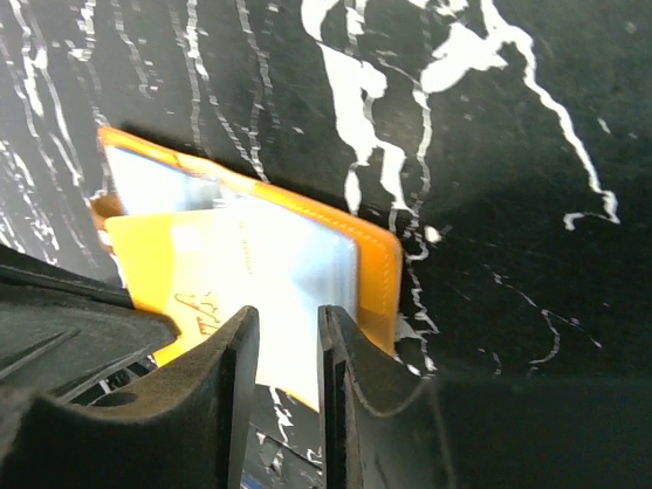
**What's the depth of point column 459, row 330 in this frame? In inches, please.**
5.3 in

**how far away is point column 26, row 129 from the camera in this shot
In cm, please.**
28.3 cm

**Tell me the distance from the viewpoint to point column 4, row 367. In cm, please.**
15.9 cm

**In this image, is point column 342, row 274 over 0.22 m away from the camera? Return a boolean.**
false

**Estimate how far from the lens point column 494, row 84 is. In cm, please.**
10.0 cm

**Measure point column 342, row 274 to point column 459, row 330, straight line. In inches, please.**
1.5 in

